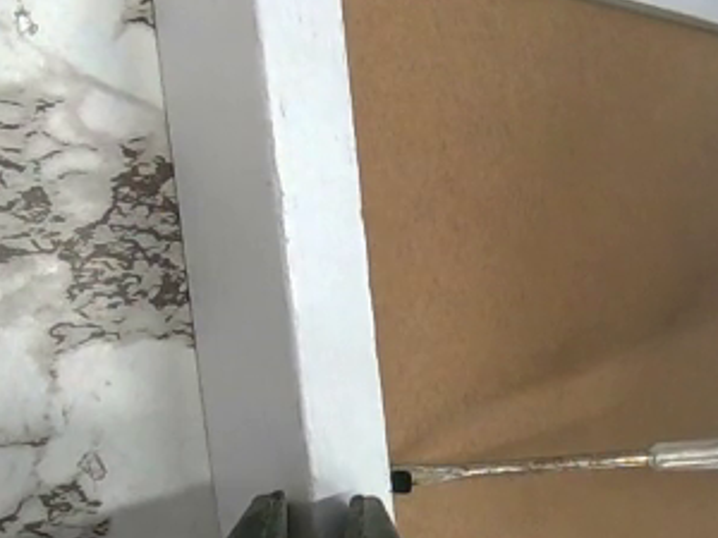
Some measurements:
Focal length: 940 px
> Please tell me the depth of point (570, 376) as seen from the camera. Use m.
About 0.213 metres.
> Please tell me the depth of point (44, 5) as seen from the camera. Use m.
About 0.145 metres.
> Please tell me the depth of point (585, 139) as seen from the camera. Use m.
About 0.220 metres.
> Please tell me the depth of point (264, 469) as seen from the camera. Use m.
About 0.149 metres.
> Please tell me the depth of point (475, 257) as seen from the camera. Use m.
About 0.188 metres.
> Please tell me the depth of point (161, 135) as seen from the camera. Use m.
About 0.158 metres.
